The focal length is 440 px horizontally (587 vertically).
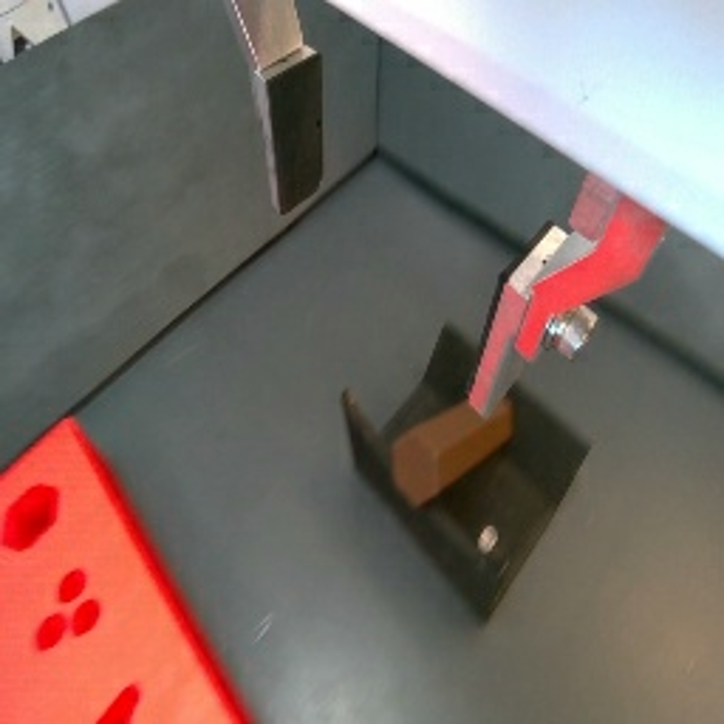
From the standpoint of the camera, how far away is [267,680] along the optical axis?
0.28m

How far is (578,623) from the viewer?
267 millimetres

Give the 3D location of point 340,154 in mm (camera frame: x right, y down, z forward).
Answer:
(-14, -175, 487)

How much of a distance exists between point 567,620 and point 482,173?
0.30 metres

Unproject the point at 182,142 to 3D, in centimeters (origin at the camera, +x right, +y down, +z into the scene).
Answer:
(-16.3, -15.9, 41.9)

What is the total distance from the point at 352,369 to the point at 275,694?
7.48 inches

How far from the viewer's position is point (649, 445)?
31.4cm

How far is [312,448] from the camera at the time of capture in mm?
348

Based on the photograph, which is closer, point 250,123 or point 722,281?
point 722,281

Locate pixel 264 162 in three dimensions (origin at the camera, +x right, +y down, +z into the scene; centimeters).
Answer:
(-9.1, -15.5, 45.1)

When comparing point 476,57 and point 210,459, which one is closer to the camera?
point 476,57

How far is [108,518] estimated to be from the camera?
0.28 meters

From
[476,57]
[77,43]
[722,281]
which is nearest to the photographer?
[476,57]

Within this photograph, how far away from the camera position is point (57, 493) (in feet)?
0.99

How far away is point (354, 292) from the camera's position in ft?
1.37

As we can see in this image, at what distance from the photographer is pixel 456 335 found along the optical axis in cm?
33.3

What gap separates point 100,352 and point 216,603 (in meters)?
0.21

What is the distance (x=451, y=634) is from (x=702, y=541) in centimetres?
16.8

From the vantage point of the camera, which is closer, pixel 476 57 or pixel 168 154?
pixel 476 57

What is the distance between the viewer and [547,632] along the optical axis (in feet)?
0.88

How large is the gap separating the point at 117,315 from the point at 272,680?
275 millimetres

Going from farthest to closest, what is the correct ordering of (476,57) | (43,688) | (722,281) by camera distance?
(722,281) → (43,688) → (476,57)

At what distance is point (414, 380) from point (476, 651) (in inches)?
6.21
